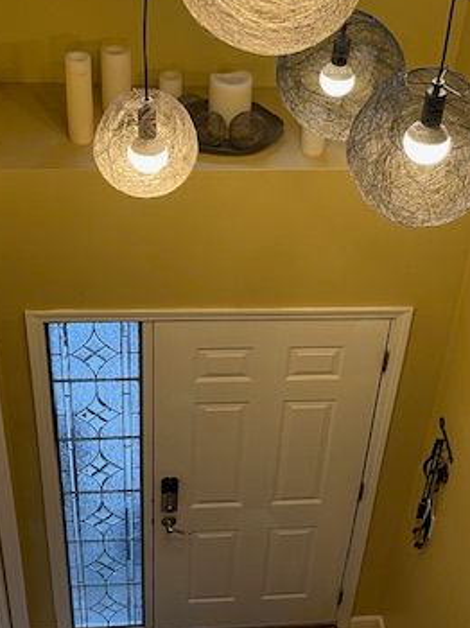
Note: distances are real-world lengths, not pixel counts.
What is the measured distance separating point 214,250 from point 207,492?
1411 mm

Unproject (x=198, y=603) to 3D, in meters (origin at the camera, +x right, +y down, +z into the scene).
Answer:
(-0.19, 1.50, 5.16)

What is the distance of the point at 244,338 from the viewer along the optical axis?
4151 millimetres

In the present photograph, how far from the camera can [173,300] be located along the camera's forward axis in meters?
3.97

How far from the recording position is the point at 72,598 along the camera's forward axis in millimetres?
5119

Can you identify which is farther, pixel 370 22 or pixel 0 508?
pixel 0 508

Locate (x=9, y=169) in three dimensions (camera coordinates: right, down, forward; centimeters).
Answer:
(-82, -53, 352)

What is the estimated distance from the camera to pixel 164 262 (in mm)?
3837

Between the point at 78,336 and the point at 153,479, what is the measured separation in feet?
2.81

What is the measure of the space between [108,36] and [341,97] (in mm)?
1969

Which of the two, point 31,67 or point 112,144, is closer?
point 112,144

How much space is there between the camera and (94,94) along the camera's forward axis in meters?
3.91

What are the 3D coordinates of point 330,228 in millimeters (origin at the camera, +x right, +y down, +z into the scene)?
(380, -337, 3787)

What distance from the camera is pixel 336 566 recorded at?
5.07 m

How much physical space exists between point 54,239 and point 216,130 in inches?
29.5

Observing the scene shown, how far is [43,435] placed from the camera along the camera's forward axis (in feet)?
14.3

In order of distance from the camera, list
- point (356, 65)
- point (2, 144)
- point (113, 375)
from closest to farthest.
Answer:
point (356, 65) → point (2, 144) → point (113, 375)

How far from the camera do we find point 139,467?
15.3 ft

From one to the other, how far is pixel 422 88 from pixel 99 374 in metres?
2.78

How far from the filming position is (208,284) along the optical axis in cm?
393

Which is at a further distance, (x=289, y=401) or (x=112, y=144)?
(x=289, y=401)

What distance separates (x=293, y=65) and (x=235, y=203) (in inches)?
60.7

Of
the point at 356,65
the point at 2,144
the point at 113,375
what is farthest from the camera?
the point at 113,375
